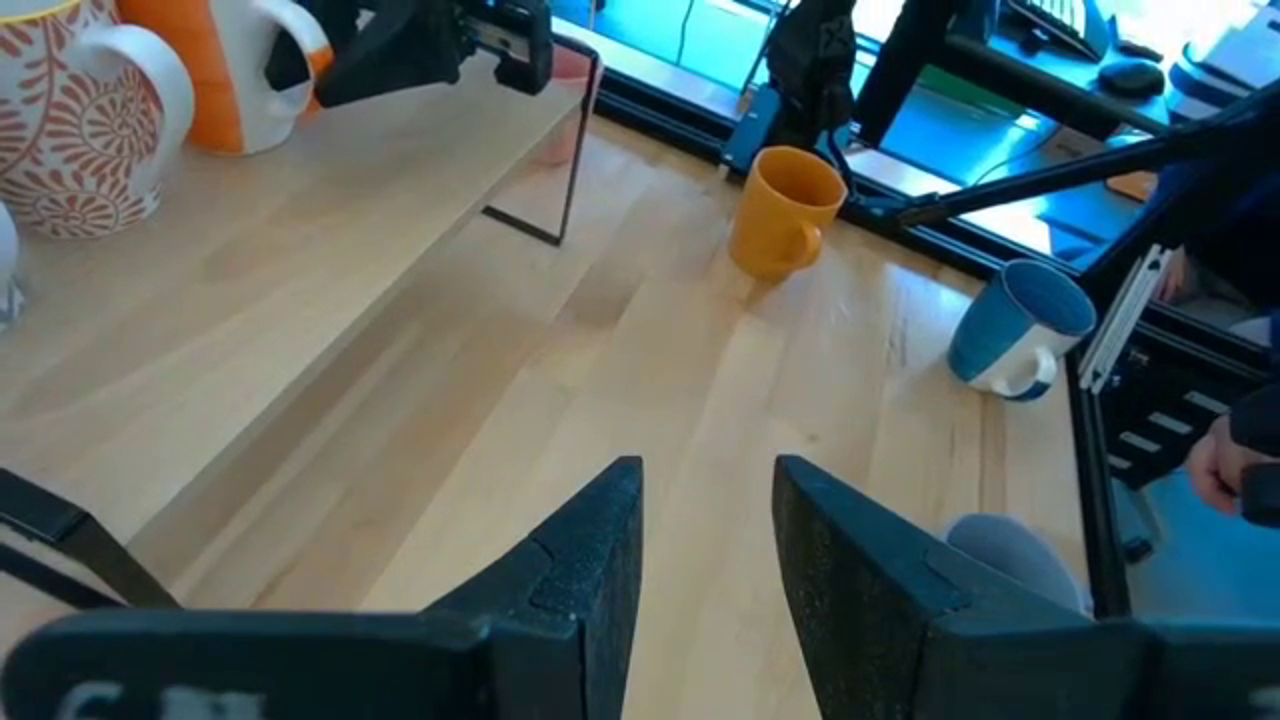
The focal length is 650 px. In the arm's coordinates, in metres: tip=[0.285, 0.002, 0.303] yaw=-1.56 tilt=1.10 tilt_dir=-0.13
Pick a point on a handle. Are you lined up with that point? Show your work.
Handle: at (127, 41)
Where the gripper would land if lowered vertically: below the picture
Error right in the picture ~ -0.207 m
Error up in the picture ~ 0.204 m
Picture right, in the arm's axes = (cos(yaw), sin(yaw)) = (cos(-1.56), sin(-1.56)) = (0.011, -1.000)
Picture up, in the arm's axes = (-sin(yaw), cos(yaw)) = (1.000, 0.011)
Move = error right * picture right + error up * picture up = -0.207 * (0.011, -1.000) + 0.204 * (1.000, 0.011) = (0.202, 0.209) m
Goal = tip + move = (0.285, 0.002) + (0.202, 0.209) = (0.487, 0.211) m
Distance to move = sqrt(0.202**2 + 0.209**2) = 0.291 m
Lined up (within 0.02 m)? 0.291 >= 0.02, so no
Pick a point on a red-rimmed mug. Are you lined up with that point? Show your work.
Red-rimmed mug: at (95, 81)
Where the gripper would land if lowered vertically: below the picture
Error right in the picture ~ -0.219 m
Error up in the picture ~ 0.197 m
Picture right, in the arm's axes = (cos(yaw), sin(yaw)) = (cos(-1.56), sin(-1.56)) = (0.011, -1.000)
Picture up, in the arm's axes = (-sin(yaw), cos(yaw)) = (1.000, 0.011)
Move = error right * picture right + error up * picture up = -0.219 * (0.011, -1.000) + 0.197 * (1.000, 0.011) = (0.195, 0.221) m
Goal = tip + move = (0.285, 0.002) + (0.195, 0.221) = (0.480, 0.223) m
Distance to move = sqrt(0.195**2 + 0.221**2) = 0.295 m
Lined up (within 0.02 m)? 0.295 >= 0.02, so no
